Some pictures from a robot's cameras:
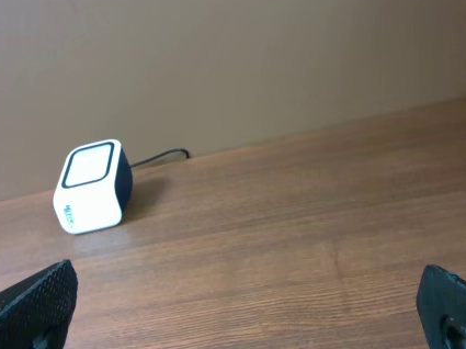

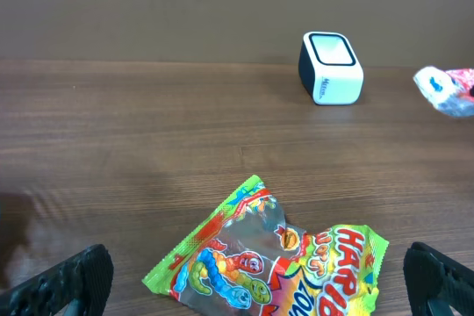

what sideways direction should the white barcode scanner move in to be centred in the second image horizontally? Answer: Left
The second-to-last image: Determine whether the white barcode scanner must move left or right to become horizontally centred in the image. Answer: Right
